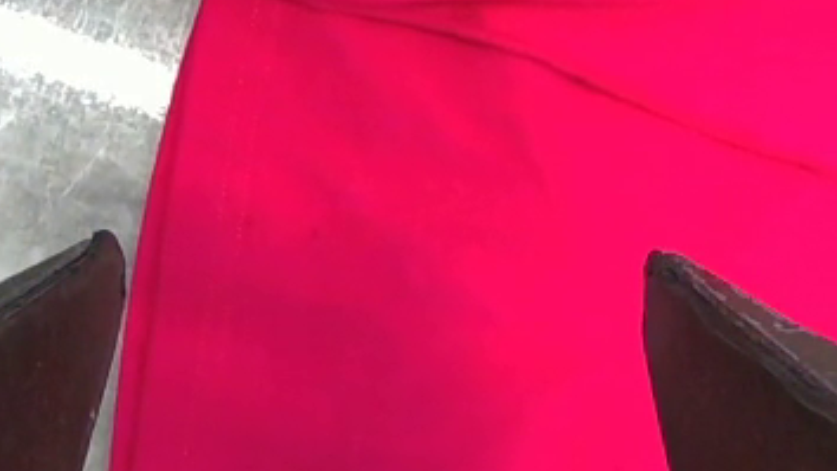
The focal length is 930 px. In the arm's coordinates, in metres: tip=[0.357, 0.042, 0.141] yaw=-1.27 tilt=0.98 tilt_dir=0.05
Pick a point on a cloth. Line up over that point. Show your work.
Cloth: pixel (485, 74)
Going straight down, the gripper lands at: (248, 239)
Offset right in the picture ~ 0.071 m
Offset up in the picture ~ 0.050 m
Picture right, in the arm's axes = (cos(yaw), sin(yaw)) = (cos(-1.27), sin(-1.27)) = (0.296, -0.955)
Picture up, in the arm's axes = (-sin(yaw), cos(yaw)) = (0.955, 0.296)
Move = offset right * picture right + offset up * picture up = 0.071 * (0.296, -0.955) + 0.050 * (0.955, 0.296) = (0.069, -0.053) m
Target = tip + move = (0.357, 0.042) + (0.069, -0.053) = (0.426, -0.011) m
Length of the move = sqrt(0.069**2 + (-0.053)**2) = 0.087 m
Lined up before moving (within 0.02 m)? 0.087 >= 0.02, so no
